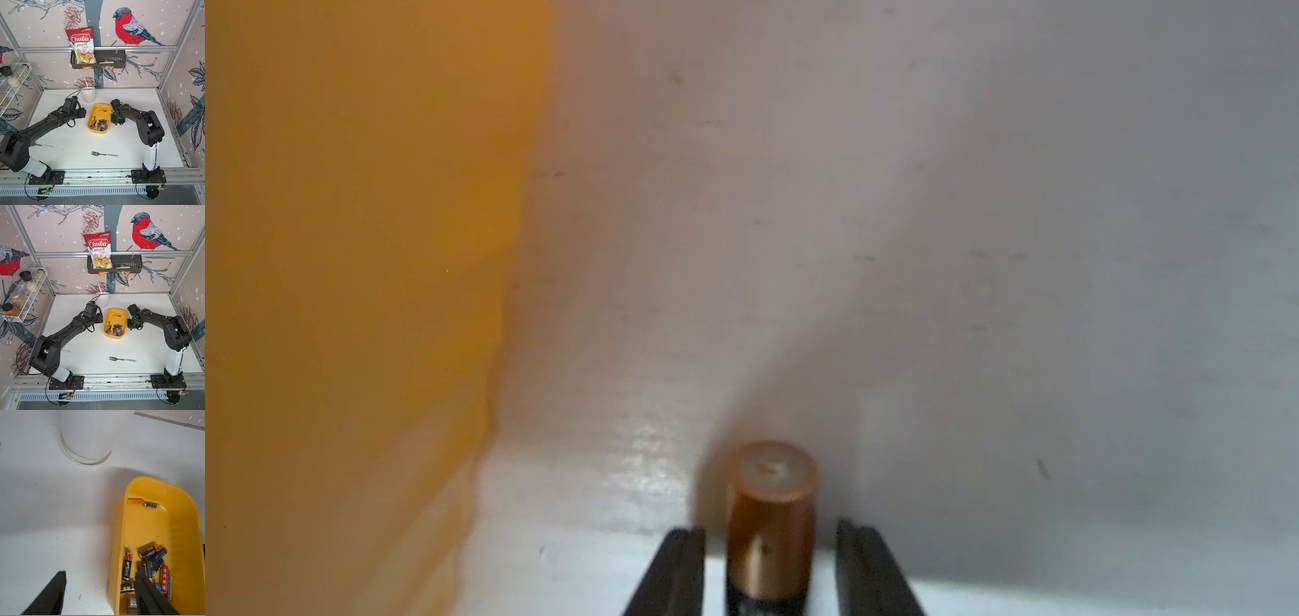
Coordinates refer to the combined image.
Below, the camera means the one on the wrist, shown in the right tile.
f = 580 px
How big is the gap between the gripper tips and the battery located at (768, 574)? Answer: The gap is 0.5 in.
